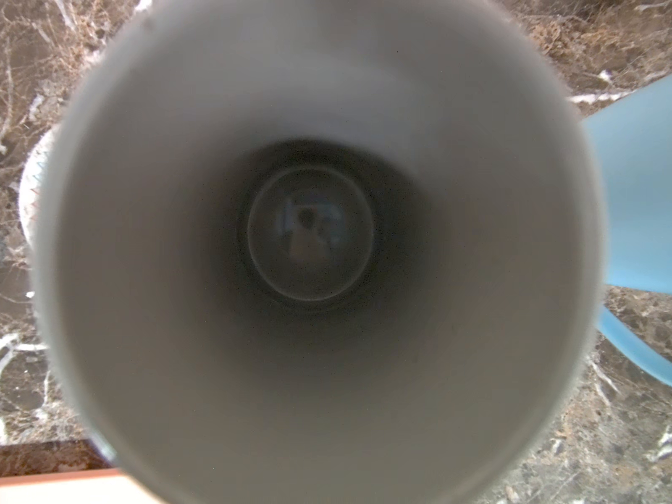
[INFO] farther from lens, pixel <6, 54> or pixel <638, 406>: pixel <638, 406>
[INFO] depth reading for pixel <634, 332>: 215 mm
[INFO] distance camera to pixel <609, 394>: 212 mm
